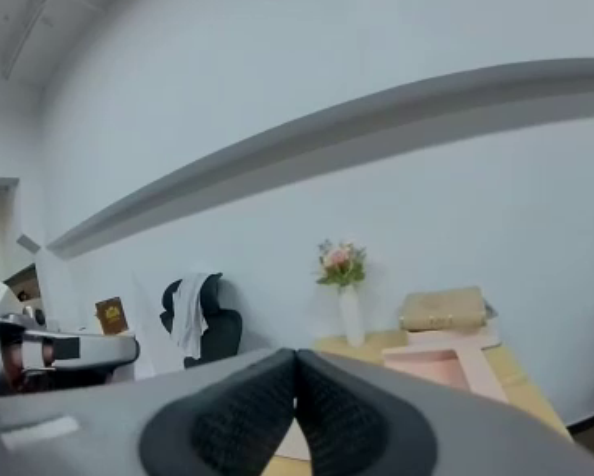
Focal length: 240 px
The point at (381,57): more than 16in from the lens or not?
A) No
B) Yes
B
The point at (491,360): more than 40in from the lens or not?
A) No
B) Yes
A
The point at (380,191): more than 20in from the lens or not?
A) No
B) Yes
B
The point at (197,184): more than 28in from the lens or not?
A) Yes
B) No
A
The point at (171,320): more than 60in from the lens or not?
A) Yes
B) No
B
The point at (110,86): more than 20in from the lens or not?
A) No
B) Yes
B
